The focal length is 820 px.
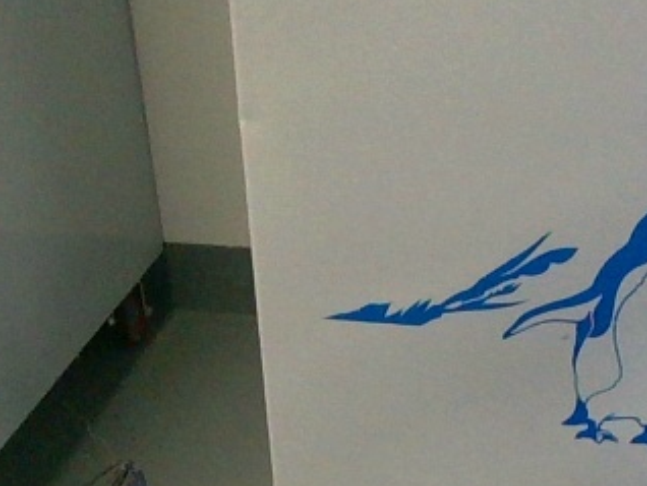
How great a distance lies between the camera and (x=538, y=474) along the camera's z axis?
1.315ft

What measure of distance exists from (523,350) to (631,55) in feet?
0.45

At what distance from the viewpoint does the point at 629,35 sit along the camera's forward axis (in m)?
0.30

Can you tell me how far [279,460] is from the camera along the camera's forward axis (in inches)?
17.54

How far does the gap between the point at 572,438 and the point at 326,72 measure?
205 millimetres

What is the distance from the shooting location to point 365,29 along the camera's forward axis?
33.0 centimetres

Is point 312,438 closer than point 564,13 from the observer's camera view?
No

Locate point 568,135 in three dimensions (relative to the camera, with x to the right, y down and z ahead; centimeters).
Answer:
(9.9, -4.3, 32.6)

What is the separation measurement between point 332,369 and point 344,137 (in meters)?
0.12

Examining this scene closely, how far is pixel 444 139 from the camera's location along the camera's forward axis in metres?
0.34

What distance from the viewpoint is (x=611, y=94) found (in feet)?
1.03

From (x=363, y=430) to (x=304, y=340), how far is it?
0.196 feet

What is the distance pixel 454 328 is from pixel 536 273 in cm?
4.7

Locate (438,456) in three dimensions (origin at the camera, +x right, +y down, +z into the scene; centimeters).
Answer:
(6.0, 11.2, 41.3)

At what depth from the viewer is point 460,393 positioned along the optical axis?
1.290ft

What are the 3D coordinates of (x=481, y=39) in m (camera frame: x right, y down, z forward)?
(0.061, -0.078, 0.319)

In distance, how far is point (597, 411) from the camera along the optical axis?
36.9 cm

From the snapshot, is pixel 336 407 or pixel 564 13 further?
pixel 336 407

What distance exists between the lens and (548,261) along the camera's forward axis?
1.134 feet

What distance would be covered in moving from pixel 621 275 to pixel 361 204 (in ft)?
0.39
